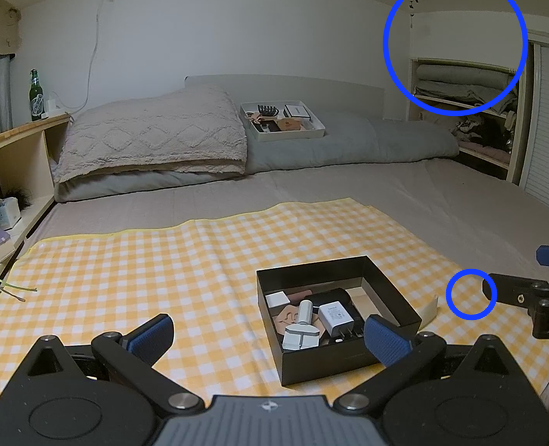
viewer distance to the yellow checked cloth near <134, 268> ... 54 centimeters
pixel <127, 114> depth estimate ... 90 centimeters
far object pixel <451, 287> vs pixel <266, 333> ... Pixel <451, 287>
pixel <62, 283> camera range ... 45 centimeters
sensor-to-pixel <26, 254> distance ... 51 centimeters
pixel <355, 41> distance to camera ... 133 centimeters
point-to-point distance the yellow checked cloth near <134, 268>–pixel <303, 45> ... 131 centimeters
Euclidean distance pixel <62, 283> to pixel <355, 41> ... 168 centimeters
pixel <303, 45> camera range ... 127 centimeters
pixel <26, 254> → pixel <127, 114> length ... 61 centimeters
